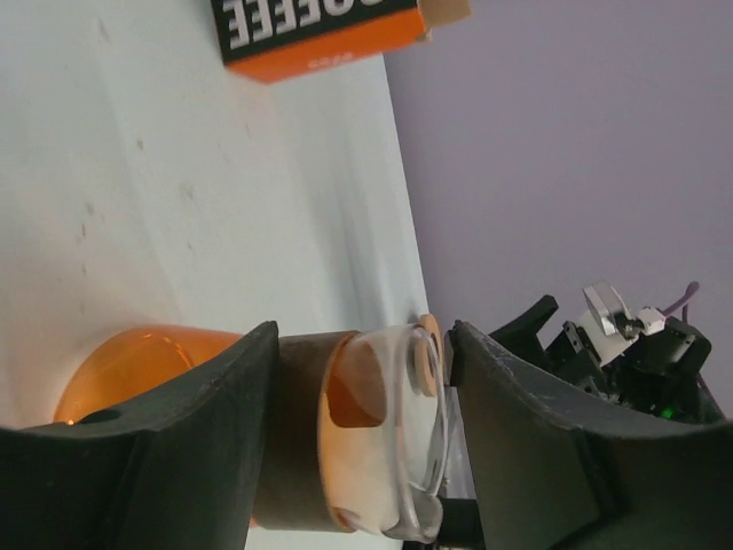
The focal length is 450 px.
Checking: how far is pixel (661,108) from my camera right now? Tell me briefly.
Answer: From where the picture was taken, pixel (661,108) is about 27.5 inches away.
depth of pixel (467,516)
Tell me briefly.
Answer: Pixel (467,516) lies at roughly 23.7 inches from the camera.
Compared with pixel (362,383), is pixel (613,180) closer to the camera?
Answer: no
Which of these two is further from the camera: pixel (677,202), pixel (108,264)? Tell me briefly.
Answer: Of pixel (677,202) and pixel (108,264), the one with the larger depth is pixel (677,202).
